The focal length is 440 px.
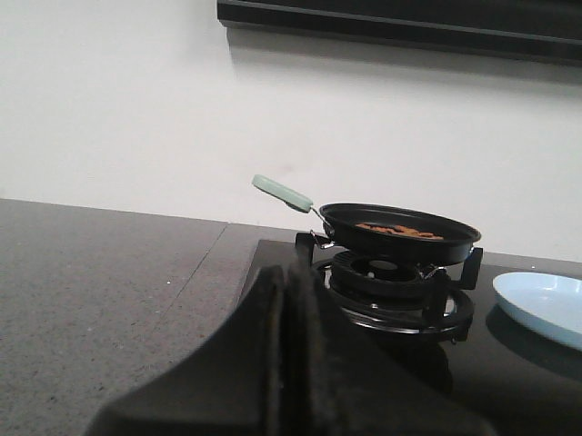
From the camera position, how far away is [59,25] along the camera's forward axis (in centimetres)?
69.2

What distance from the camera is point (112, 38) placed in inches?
27.35

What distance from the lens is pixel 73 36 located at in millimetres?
695

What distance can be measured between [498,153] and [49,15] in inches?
28.94

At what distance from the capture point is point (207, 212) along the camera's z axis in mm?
754

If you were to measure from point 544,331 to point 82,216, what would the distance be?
25.01 inches

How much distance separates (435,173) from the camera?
0.733m

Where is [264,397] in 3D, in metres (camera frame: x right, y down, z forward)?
(-0.004, 0.029, 0.064)

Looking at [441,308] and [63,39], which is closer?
[441,308]

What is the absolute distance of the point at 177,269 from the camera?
0.516 meters

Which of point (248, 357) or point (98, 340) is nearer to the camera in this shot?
point (248, 357)

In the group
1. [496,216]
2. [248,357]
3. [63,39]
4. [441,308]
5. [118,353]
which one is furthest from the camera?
[496,216]

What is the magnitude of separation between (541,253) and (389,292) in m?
0.466

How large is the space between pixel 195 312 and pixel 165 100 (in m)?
0.417

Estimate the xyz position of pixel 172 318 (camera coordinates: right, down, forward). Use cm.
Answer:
(-10.5, 10.6, 39.5)

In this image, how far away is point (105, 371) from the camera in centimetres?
30.8

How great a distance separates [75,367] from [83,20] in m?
0.570

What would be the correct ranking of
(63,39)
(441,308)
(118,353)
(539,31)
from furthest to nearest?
(63,39) → (539,31) → (441,308) → (118,353)

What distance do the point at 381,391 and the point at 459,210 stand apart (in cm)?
73.1

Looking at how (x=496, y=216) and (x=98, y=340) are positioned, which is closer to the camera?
(x=98, y=340)

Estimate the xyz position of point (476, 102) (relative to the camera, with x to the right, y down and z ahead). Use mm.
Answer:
(292, -151, 708)

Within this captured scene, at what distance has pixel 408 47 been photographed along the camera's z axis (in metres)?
0.688

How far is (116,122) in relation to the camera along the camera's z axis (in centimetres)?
72.3
